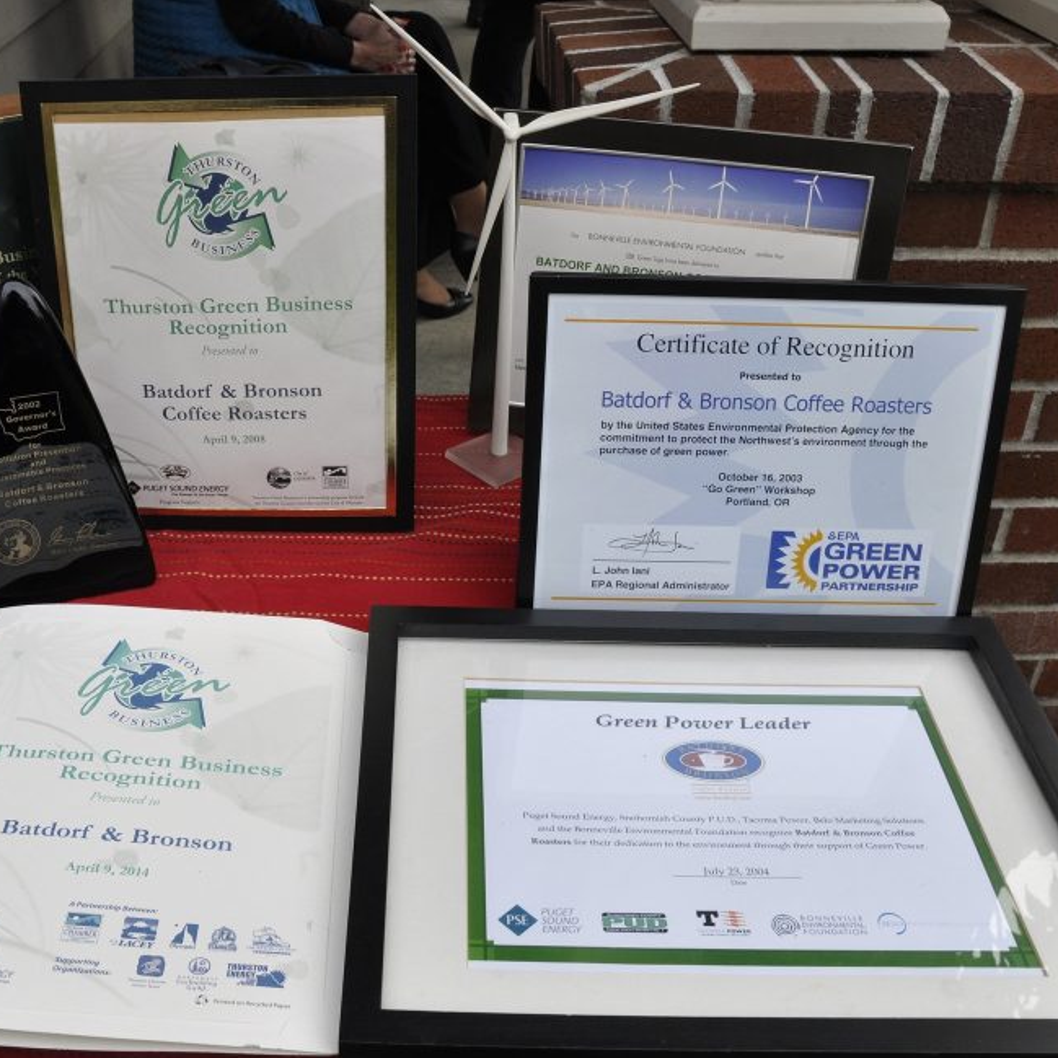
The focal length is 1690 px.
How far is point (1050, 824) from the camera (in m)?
0.81
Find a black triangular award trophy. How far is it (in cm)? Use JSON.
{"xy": [43, 471], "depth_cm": 97.2}
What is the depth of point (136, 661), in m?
0.93
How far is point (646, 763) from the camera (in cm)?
84.0
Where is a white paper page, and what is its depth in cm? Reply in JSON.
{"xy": [121, 841], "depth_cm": 81.8}
